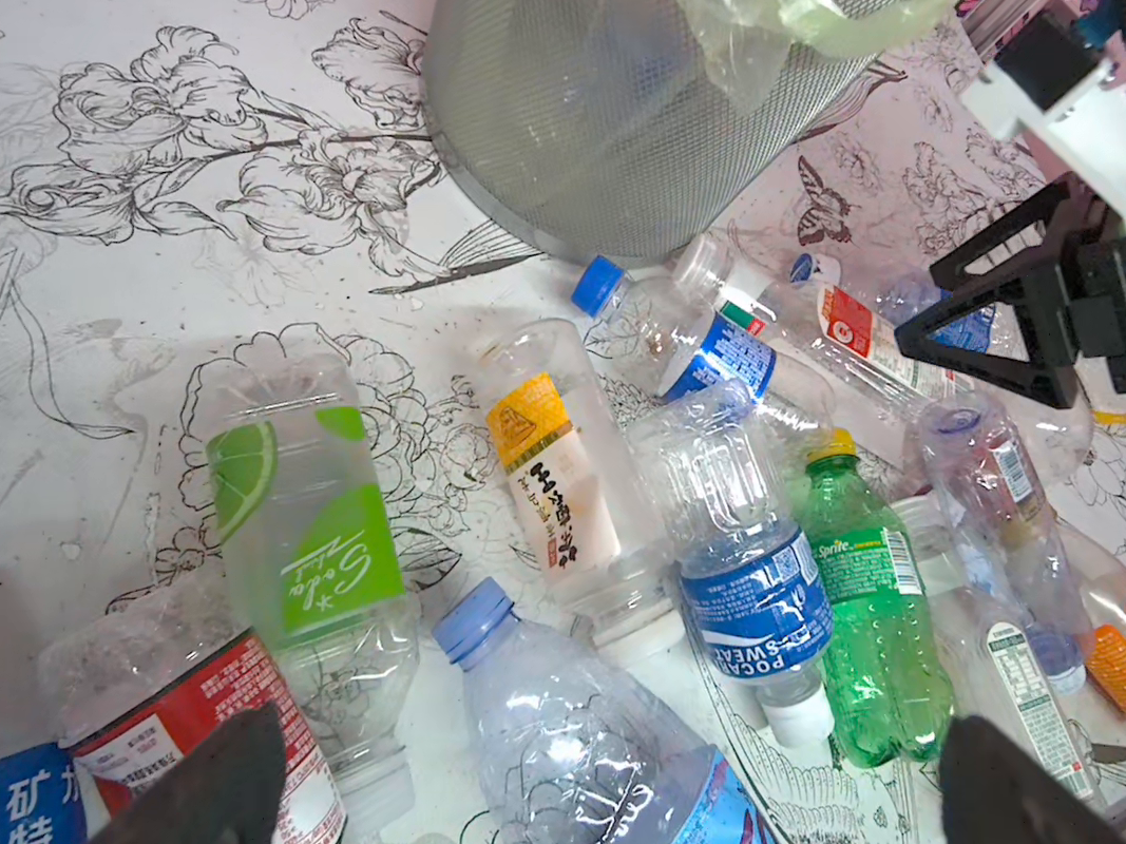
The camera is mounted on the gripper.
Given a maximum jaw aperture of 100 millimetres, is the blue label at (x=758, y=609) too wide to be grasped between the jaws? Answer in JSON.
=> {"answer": false}
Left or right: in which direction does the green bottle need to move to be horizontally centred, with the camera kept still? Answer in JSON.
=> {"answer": "left"}
